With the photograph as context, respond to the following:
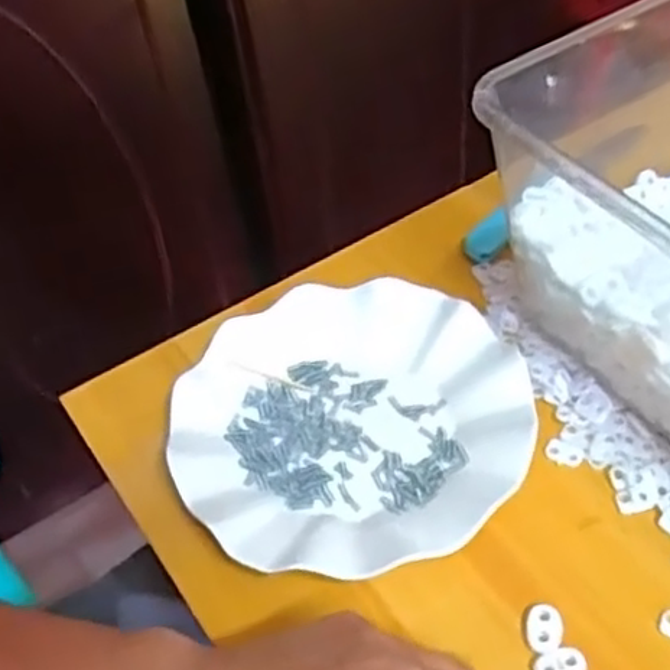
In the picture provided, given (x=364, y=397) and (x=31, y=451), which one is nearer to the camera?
(x=364, y=397)

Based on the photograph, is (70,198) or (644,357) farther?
(70,198)

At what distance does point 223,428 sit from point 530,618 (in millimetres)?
187

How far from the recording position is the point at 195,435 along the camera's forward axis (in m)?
0.47

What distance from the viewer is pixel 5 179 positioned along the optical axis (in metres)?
0.75

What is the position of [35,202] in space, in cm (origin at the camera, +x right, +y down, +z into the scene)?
(-25.2, -10.8, 77.0)

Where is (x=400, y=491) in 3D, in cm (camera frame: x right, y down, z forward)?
(3.3, 7.9, 43.8)

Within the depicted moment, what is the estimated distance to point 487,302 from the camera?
0.53m

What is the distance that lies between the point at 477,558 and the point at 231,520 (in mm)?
120

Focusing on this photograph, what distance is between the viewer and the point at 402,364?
493 millimetres

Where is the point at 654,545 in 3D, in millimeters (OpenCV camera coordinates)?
(152, 100, 412)

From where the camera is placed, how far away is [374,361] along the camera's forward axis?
498 millimetres

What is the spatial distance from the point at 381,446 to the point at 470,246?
157 millimetres

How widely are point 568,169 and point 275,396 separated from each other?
0.657 feet

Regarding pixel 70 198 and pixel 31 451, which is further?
pixel 31 451

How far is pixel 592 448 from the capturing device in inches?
17.73

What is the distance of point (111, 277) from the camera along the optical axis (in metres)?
0.82

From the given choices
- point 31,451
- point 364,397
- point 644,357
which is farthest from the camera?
point 31,451

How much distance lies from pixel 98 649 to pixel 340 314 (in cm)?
25.0

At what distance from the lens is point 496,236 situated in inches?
21.78

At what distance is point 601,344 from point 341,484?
0.15 m

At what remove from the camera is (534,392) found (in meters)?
0.47

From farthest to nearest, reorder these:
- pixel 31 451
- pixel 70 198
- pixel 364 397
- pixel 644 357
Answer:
pixel 31 451, pixel 70 198, pixel 364 397, pixel 644 357
